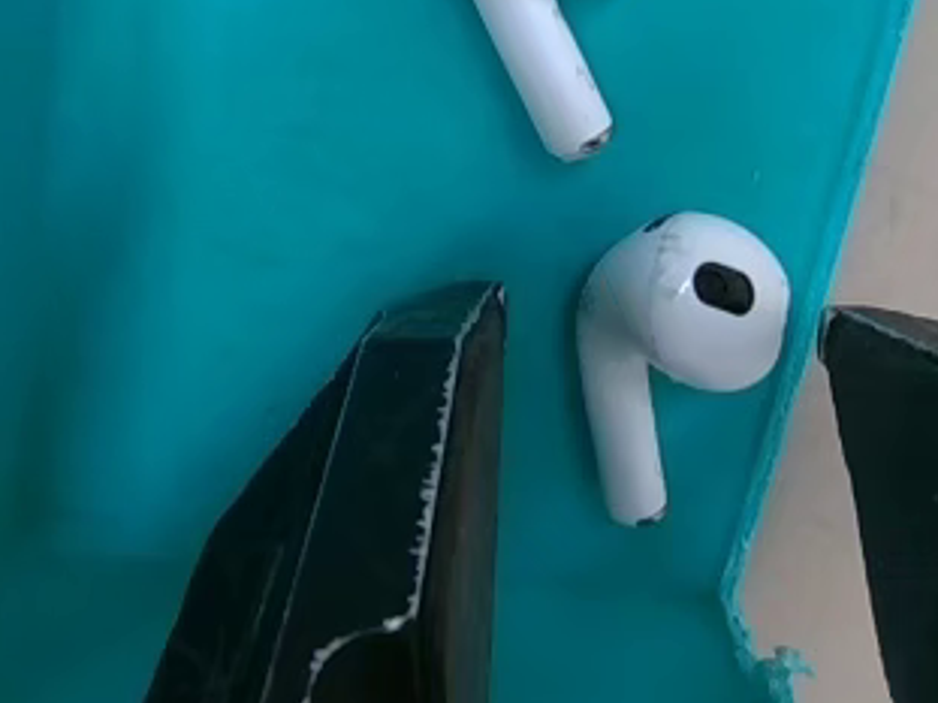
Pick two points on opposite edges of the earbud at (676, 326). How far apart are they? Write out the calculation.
Physical size ≈ 2.2 cm
Edge pixels: (595, 436), (747, 233)
Size in pixels = √((747 - 595)² + (436 - 233)²) = 254 px
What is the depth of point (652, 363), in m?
0.095
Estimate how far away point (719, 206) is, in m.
0.101
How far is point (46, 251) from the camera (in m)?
0.097
